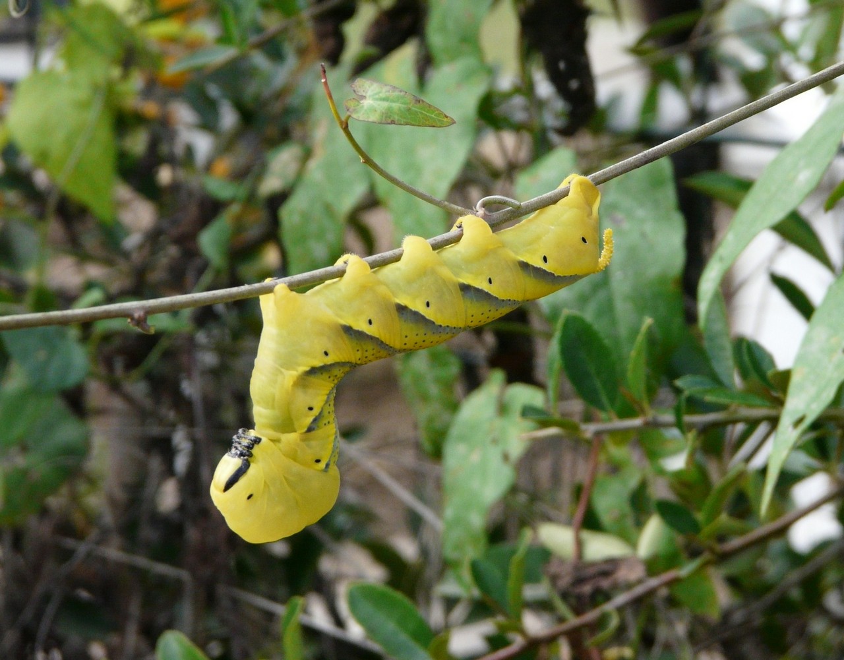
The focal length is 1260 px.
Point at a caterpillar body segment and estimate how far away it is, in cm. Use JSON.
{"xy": [376, 330], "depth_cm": 23.0}
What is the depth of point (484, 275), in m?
0.24
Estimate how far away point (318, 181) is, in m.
0.32
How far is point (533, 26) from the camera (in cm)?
30.9
